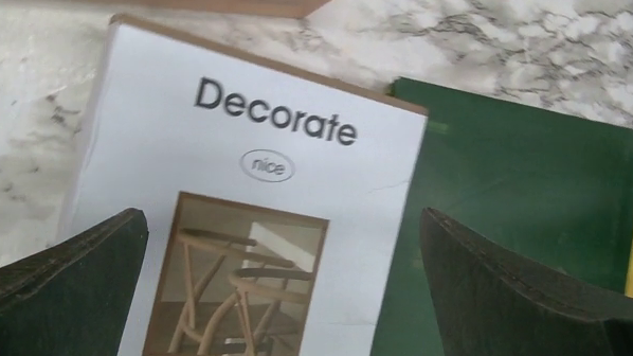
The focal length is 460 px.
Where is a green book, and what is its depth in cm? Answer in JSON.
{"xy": [528, 171], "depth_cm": 25.8}
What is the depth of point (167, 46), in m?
0.197
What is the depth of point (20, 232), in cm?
21.6
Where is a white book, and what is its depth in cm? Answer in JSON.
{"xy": [257, 154], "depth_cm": 21.4}
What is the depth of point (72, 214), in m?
0.190
